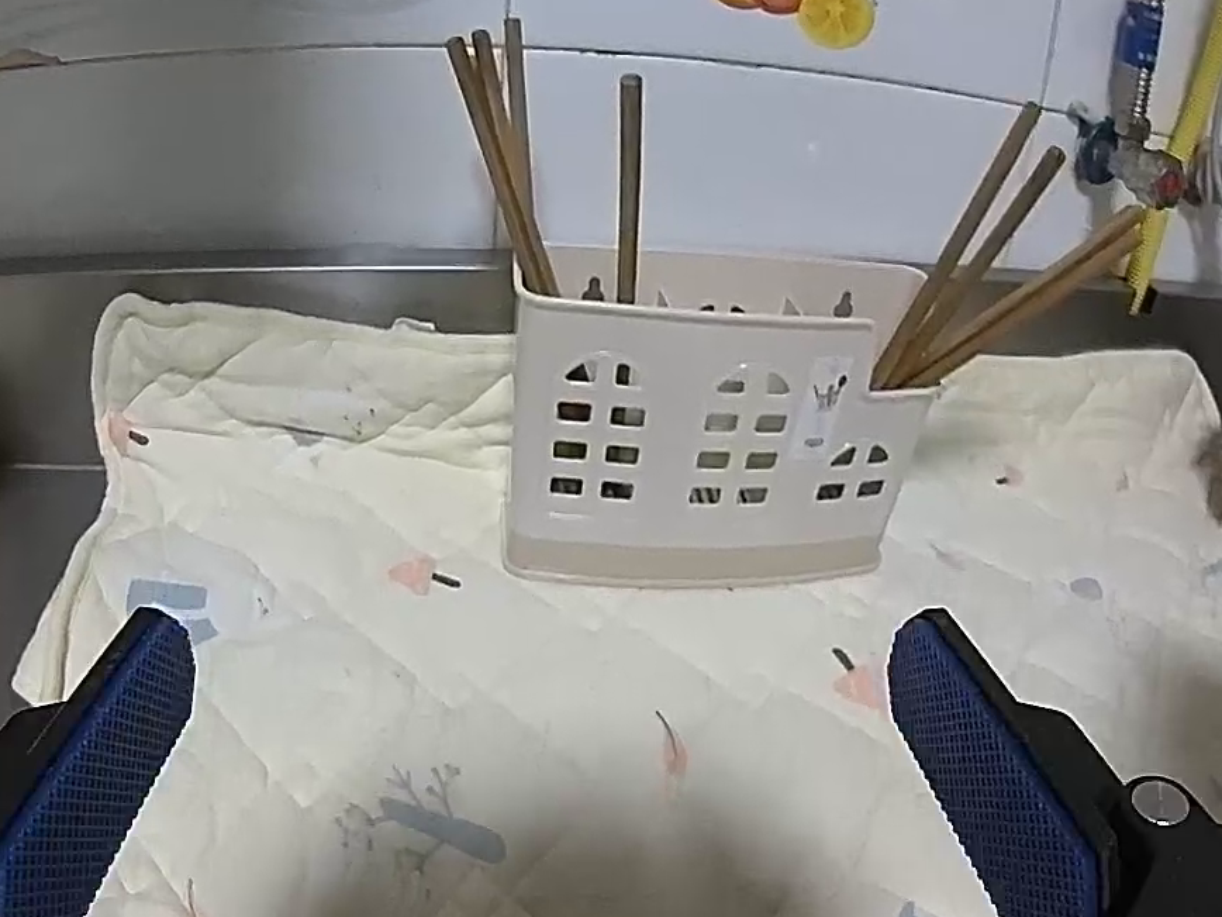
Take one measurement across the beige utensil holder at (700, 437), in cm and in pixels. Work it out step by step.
Real span ≈ 15.3 cm
Edges: (714, 583), (732, 256)
Span in pixels = √((732 − 714)² + (583 − 256)²) = 327 px
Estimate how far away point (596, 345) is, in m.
0.339
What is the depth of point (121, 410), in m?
0.418
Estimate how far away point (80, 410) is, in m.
0.433
